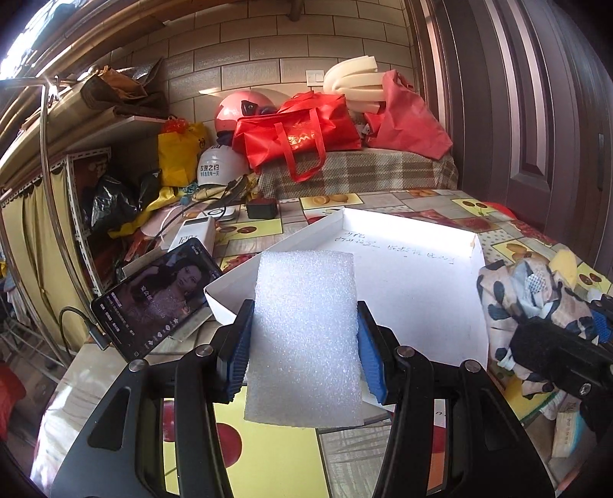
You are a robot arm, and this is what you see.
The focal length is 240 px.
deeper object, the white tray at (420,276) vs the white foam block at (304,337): white tray
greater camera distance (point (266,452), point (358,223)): point (358,223)
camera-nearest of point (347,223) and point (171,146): point (347,223)
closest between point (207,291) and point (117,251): point (207,291)
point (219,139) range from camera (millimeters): 774
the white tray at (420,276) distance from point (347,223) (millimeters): 184
